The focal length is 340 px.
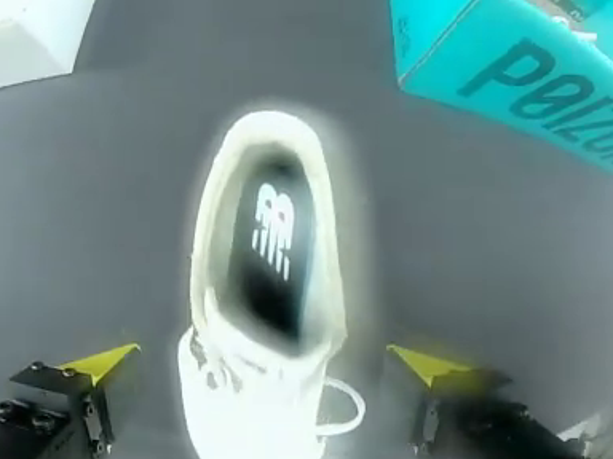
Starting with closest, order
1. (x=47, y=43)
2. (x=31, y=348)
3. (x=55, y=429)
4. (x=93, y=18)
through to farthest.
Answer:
(x=55, y=429) → (x=47, y=43) → (x=31, y=348) → (x=93, y=18)

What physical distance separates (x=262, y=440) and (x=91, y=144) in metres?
0.27

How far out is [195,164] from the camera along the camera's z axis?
25.8cm

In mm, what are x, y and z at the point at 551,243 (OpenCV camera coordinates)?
(282, 15, 311)

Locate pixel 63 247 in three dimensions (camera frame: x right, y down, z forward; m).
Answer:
(-0.210, 0.016, 0.238)

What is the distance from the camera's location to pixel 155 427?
0.24 metres

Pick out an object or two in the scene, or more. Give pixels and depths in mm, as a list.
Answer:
- dark insole [273, 244]: 206 mm

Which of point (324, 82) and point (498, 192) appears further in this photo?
point (498, 192)

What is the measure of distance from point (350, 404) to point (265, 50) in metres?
0.33

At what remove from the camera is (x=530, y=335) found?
30.3 cm

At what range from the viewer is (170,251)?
9.94 inches

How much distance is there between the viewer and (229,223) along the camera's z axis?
200 millimetres

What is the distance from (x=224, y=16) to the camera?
0.27 meters

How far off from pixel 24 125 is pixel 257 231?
0.875 ft

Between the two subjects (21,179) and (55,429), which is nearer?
(55,429)

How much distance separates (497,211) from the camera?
0.981ft

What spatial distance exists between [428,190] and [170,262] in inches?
9.01

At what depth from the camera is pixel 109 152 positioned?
0.25 meters
